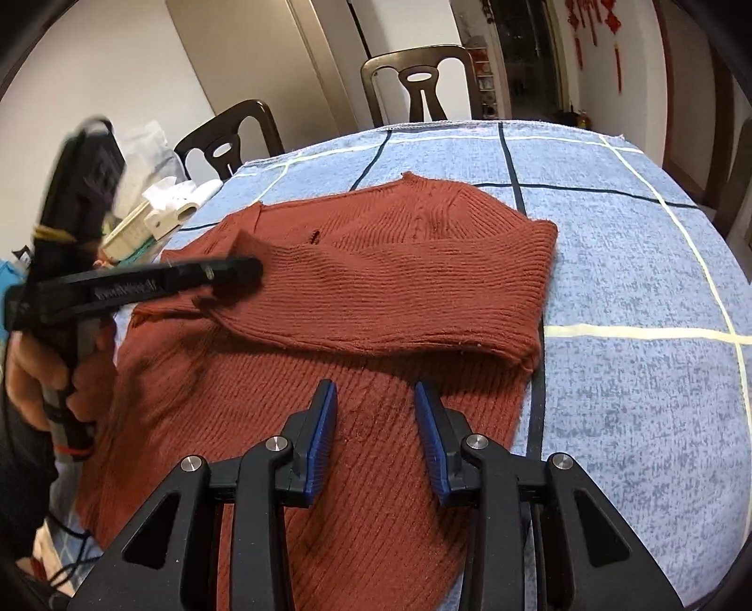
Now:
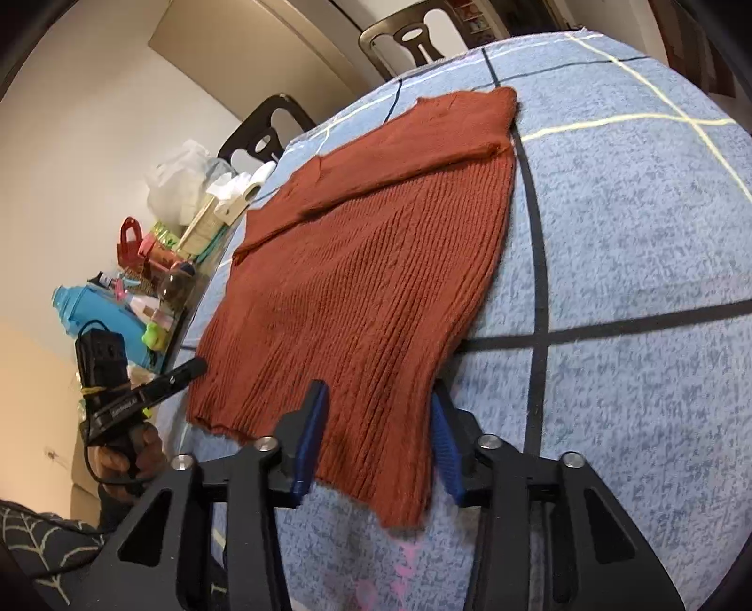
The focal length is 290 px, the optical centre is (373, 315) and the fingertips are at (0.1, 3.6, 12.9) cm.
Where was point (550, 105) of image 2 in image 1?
[590, 267]
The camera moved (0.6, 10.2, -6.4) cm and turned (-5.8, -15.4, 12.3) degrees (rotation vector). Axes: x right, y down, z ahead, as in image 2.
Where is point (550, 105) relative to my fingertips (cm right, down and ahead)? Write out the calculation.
Match in image 1: (590, 267)
Lens distortion: too large to triangulate
Estimated depth ≈ 15.9 cm
Right of the camera ≈ 14.8 cm
Down from the camera ≈ -17.5 cm
Offset = (right, down, depth) − fingertips = (14.8, -17.5, 15.9) − (0.1, 3.6, 12.9) = (14.7, -21.1, 3.0) cm
Between the fingers? no
